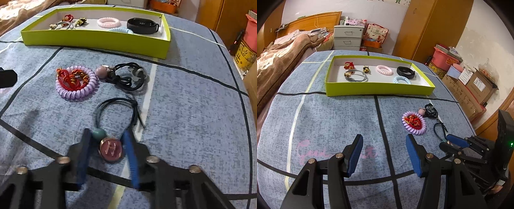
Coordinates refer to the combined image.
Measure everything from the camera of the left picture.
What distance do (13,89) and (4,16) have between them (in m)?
1.140

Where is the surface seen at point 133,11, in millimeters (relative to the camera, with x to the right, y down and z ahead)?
(21, -214, 277)

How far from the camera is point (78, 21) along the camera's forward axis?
25.6 cm

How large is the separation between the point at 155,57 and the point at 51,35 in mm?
177

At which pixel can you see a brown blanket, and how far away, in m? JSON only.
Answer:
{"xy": [4, 12], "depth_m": 0.698}

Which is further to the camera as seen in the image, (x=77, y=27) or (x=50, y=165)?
(x=77, y=27)

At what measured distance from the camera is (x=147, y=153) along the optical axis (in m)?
0.093

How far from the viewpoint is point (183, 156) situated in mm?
120

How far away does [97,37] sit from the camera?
0.192 meters

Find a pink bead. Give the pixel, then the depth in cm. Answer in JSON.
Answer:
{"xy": [102, 72], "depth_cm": 16.4}

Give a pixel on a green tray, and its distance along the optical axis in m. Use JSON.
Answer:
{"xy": [94, 41], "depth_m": 0.198}

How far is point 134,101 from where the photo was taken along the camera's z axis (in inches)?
6.02

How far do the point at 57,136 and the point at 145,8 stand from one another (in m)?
1.533

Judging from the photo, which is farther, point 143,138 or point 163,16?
point 163,16

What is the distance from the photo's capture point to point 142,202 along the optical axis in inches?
3.67

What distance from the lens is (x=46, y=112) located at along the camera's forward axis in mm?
133

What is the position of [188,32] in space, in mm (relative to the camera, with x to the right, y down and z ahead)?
(153, -168, 291)

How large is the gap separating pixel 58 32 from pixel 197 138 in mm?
247

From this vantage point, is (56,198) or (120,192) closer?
(56,198)

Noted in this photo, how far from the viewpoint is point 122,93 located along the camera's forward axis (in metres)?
0.159

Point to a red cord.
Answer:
[76,83]
